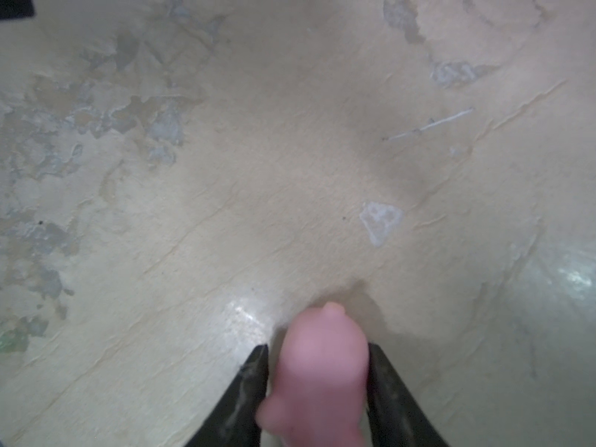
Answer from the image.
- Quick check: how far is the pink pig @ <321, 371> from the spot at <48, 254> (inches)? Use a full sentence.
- Taking depth into account, the pink pig @ <321, 371> and the spot at <48, 254> are 5.5 inches apart.
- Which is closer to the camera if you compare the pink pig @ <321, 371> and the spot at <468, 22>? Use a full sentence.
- Between the pink pig @ <321, 371> and the spot at <468, 22>, the one that comes first in depth is the pink pig @ <321, 371>.
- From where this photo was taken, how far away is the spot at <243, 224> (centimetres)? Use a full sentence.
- The spot at <243, 224> lies at roughly 11.4 centimetres from the camera.
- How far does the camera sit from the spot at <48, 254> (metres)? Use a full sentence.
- In this image, the depth of the spot at <48, 254> is roughly 0.129 metres.
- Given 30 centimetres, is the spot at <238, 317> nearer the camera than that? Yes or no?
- yes
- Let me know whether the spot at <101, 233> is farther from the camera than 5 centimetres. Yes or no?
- yes
